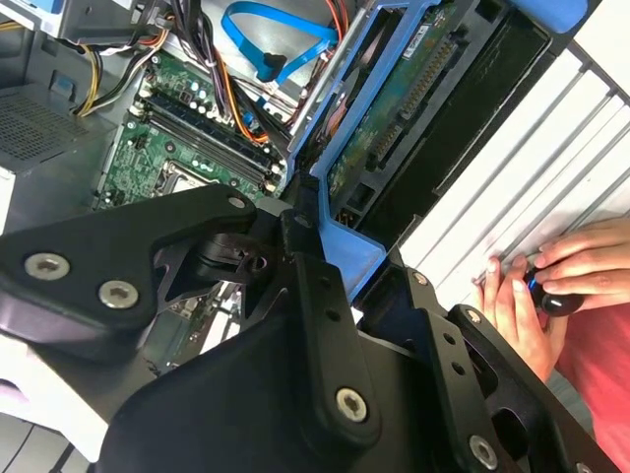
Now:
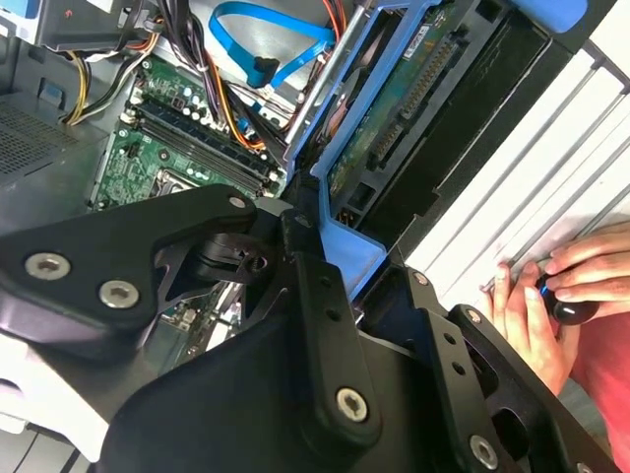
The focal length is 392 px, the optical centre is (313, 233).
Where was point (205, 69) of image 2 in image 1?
[213, 64]
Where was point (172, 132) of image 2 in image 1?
[179, 125]
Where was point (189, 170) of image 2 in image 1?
[194, 162]
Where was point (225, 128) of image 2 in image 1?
[231, 122]
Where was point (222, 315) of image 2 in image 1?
[224, 303]
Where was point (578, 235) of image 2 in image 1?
[566, 230]
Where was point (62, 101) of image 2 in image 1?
[73, 94]
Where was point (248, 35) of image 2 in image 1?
[256, 33]
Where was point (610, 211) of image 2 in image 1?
[597, 208]
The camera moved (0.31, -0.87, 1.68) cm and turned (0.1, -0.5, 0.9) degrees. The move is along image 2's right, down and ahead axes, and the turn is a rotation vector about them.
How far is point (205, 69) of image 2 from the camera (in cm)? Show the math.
Same point in image 1: (213, 64)
Lens distortion: small
Without the rotation = (213, 64) rotated by (-0.1, 0.5, -0.9) degrees = (214, 67)
Disparity in x = 214 - 205 = 9 px, too small to triangulate
Depth by eye ≈ 29.8 cm
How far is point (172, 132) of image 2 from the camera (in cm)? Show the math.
Same point in image 1: (179, 125)
Lens distortion: small
Without the rotation = (179, 125) rotated by (-0.1, 0.5, -0.9) degrees = (181, 128)
Disparity in x = 181 - 172 = 9 px, too small to triangulate
Depth by eye ≈ 37.7 cm
